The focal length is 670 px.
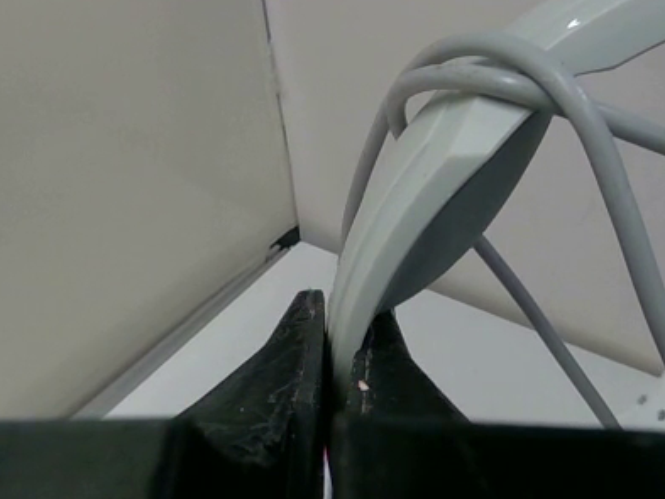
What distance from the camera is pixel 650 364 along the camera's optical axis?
857 mm

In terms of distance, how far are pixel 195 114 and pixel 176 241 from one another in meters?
0.18

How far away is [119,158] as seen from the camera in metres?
0.81

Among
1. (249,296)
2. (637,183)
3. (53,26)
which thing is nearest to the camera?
(53,26)

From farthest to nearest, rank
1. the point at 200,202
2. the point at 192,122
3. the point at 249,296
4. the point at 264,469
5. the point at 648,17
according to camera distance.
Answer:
the point at 249,296
the point at 200,202
the point at 192,122
the point at 648,17
the point at 264,469

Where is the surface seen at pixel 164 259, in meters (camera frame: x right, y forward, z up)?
(-0.230, 0.932, -0.014)

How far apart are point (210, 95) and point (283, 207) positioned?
27.2 cm

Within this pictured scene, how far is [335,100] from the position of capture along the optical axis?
3.087 feet

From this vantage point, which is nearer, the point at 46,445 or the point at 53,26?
the point at 46,445

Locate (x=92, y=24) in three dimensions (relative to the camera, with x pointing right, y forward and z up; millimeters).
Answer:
(-254, 713, 238)

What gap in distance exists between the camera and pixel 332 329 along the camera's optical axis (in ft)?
0.38

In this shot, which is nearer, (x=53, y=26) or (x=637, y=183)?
(x=53, y=26)

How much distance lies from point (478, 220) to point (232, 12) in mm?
828

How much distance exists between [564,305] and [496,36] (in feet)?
2.82

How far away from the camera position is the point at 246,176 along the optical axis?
1.01 m

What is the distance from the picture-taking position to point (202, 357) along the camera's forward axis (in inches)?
37.31

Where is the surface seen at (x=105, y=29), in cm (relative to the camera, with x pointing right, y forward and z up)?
(-24.4, 72.7, 23.8)

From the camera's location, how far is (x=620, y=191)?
94 mm

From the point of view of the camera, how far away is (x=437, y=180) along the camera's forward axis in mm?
97

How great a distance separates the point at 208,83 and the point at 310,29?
154 mm

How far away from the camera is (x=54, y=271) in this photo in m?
0.79

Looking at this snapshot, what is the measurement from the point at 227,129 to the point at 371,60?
226 mm

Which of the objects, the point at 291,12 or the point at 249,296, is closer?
the point at 291,12
